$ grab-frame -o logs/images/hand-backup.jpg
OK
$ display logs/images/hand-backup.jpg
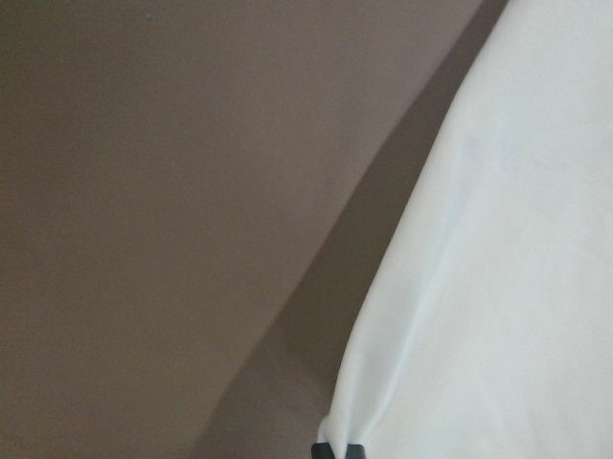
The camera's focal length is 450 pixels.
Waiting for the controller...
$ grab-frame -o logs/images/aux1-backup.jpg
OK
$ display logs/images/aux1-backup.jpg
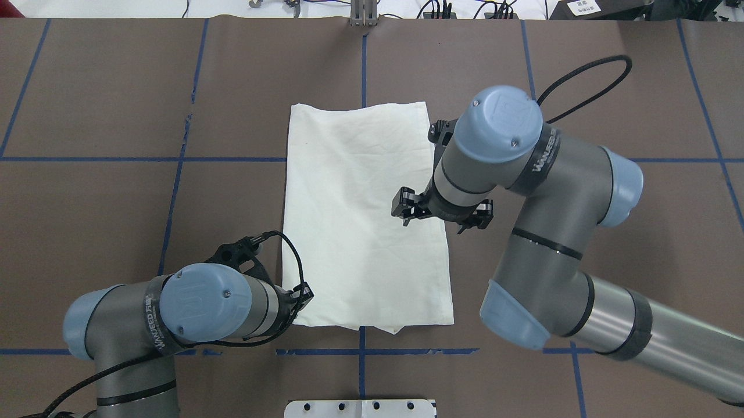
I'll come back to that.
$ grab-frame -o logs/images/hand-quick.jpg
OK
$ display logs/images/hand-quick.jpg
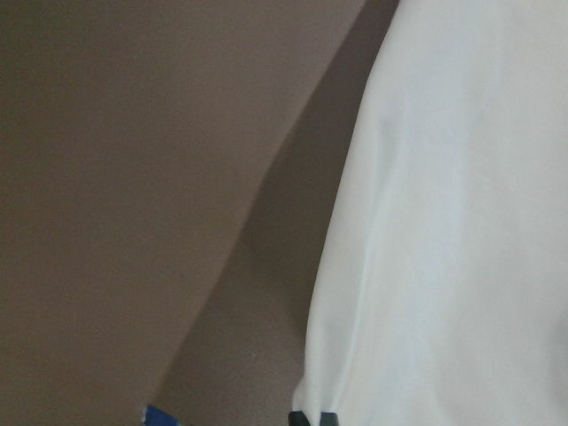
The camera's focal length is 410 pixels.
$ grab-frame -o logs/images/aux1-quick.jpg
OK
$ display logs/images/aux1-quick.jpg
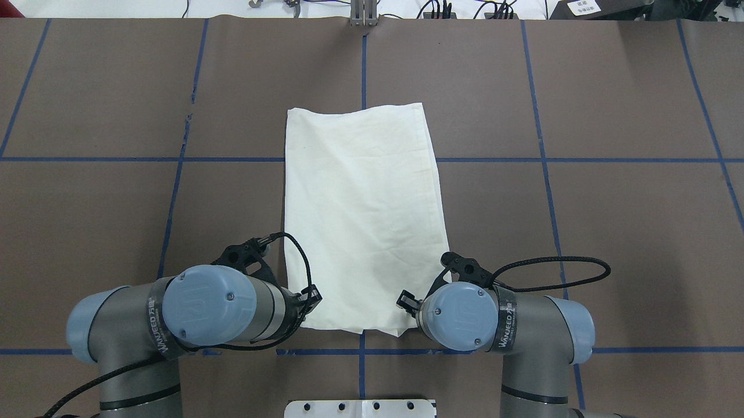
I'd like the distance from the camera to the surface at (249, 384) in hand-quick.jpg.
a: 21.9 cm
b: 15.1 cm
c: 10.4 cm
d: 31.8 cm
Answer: a
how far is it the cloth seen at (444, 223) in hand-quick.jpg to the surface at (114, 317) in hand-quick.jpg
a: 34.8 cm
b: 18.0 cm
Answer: b
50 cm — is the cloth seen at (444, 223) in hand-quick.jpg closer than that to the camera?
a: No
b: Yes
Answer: b
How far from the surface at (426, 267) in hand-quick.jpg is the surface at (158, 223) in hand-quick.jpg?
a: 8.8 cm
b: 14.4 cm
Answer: b
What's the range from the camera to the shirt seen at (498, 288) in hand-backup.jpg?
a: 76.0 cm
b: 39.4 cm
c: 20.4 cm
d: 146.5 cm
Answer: c
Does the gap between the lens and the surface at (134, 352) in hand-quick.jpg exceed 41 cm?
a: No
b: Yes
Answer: a
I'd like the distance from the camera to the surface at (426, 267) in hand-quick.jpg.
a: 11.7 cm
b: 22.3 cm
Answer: b
